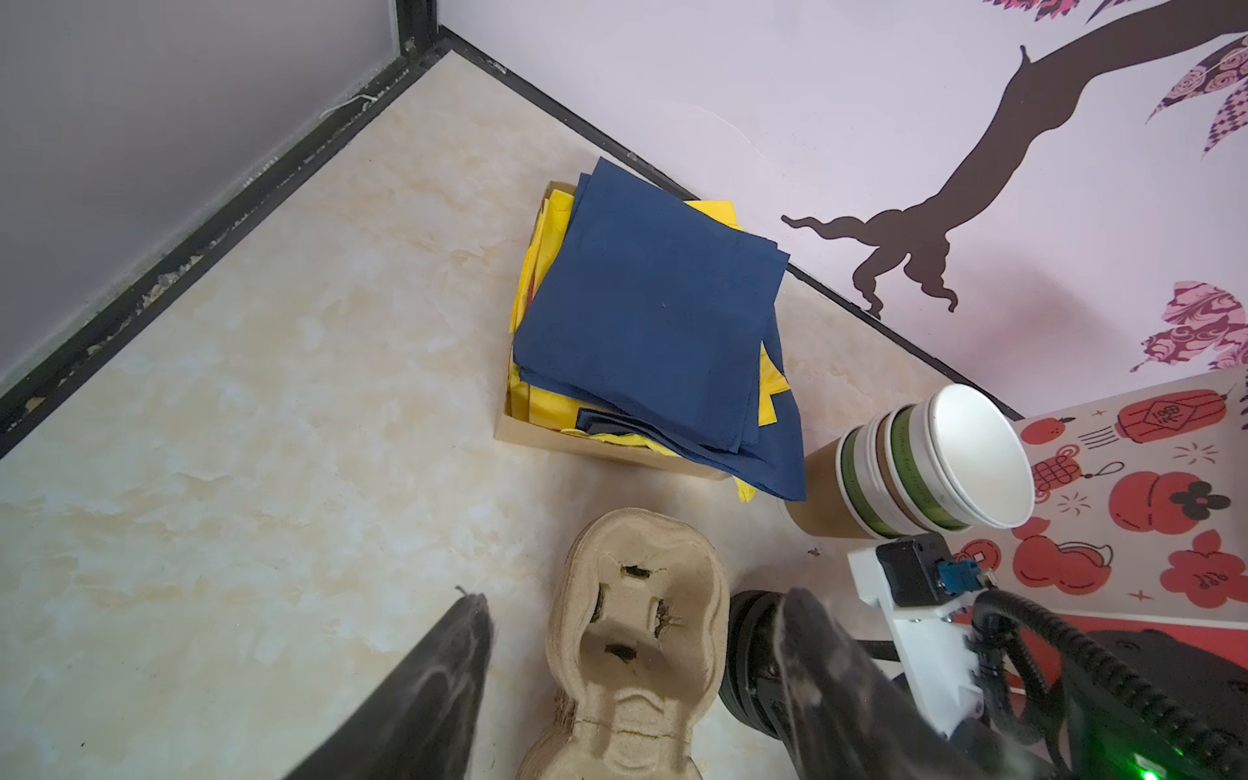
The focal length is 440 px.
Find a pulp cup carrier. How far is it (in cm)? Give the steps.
Position in the image: (634, 642)
Edge pixels: (548, 637), (722, 674)
Size in the image = sqrt((722 - 548)^2 + (674 - 637)^2) = 178 px
True size ≈ 10.7 cm
Depth = focal length * true size / size in the image = 440 * 10.7 / 178 = 26.4 cm
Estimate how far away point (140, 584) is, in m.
0.24
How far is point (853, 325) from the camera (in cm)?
54.9
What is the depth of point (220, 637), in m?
0.25
